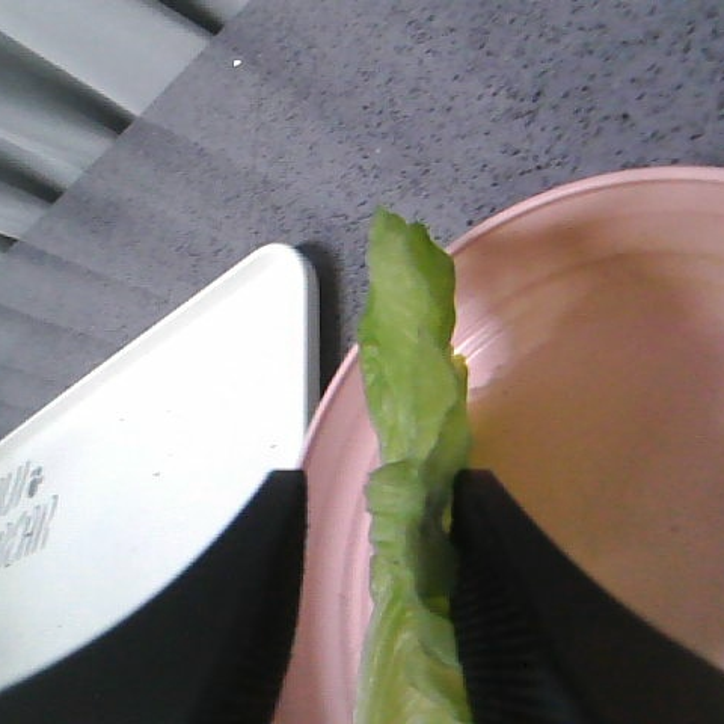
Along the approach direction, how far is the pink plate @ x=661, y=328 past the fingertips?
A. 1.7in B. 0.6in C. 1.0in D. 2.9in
D
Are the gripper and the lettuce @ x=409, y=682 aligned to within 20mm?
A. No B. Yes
A
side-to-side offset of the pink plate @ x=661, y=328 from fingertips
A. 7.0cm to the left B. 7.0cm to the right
B
